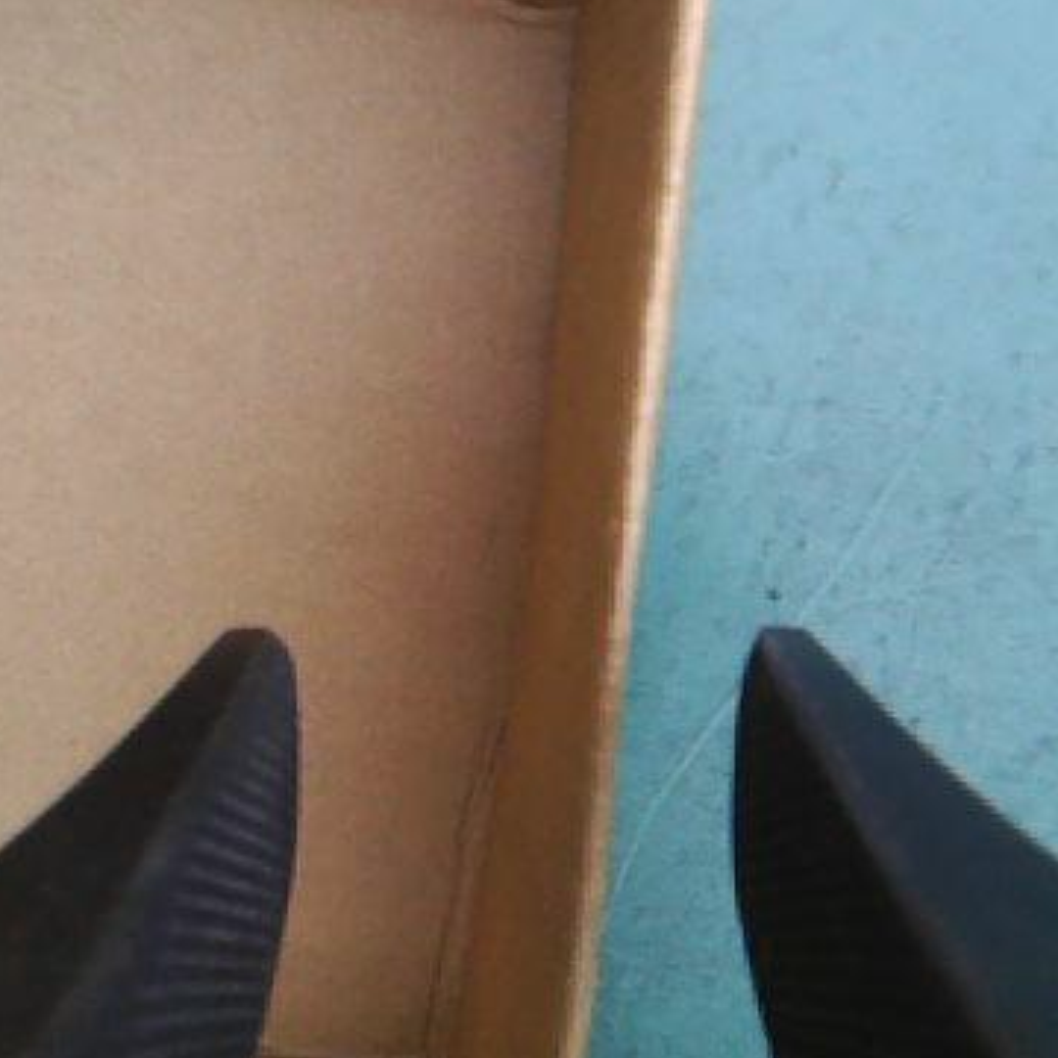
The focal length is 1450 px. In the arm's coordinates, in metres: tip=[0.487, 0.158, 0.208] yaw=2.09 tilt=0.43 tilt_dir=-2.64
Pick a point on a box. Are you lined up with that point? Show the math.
Box: pixel (121, 142)
Going straight down, the gripper lands at: (490, 591)
Gap right in the image ≈ -0.063 m
Gap up in the image ≈ 0.072 m
Image right, in the arm's axes = (cos(yaw), sin(yaw)) = (cos(2.09), sin(2.09)) = (-0.496, 0.868)
Image up, in the arm's axes = (-sin(yaw), cos(yaw)) = (-0.868, -0.496)
Move = gap right × image right + gap up × image up = -0.063 × (-0.496, 0.868) + 0.072 × (-0.868, -0.496) = (-0.031, -0.090) m
New position = tip + move = (0.487, 0.158) + (-0.031, -0.090) = (0.456, 0.068) m
Distance to move = √((-0.031)² + (-0.090)²) = 0.095 m
Lined up (within 0.02 m)? 0.095 ≥ 0.02, so no
